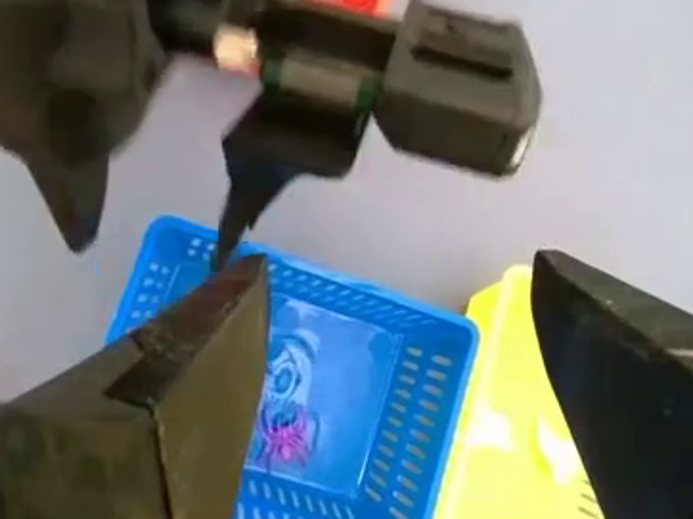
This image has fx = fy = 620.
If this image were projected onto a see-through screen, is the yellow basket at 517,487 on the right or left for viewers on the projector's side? right
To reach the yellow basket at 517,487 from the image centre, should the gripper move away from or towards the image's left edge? away from
